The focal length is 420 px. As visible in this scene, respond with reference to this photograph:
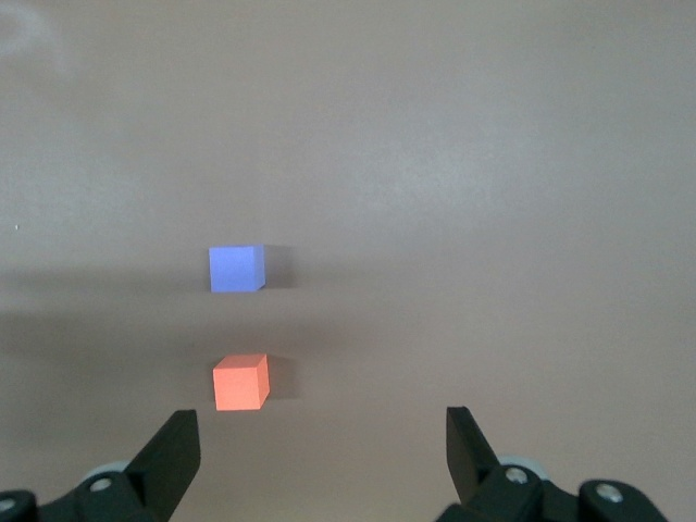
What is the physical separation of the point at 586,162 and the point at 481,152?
14.9 centimetres

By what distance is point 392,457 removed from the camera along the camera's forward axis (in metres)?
0.652

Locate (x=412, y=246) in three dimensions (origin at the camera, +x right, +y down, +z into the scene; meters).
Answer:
(0.090, -0.024, 0.612)

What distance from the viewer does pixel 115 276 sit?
2.076ft

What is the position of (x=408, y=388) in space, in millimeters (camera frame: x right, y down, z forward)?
(87, 191, 638)

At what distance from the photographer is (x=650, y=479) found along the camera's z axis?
2.099 feet

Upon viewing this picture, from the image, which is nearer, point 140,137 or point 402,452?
point 140,137

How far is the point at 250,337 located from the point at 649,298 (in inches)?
23.28

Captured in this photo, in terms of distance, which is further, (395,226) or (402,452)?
(402,452)

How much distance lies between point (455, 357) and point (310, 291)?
0.778ft

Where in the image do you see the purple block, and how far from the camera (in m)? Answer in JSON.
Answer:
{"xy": [236, 268], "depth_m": 0.563}

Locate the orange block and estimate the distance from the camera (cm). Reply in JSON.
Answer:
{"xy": [240, 382], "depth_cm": 58.2}

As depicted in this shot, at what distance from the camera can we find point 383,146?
59.7cm

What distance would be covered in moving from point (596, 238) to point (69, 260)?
2.564ft

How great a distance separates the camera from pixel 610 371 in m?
0.622

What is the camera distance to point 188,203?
61.6cm

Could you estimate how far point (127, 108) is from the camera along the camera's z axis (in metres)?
0.603

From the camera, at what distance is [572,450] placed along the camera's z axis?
25.16 inches
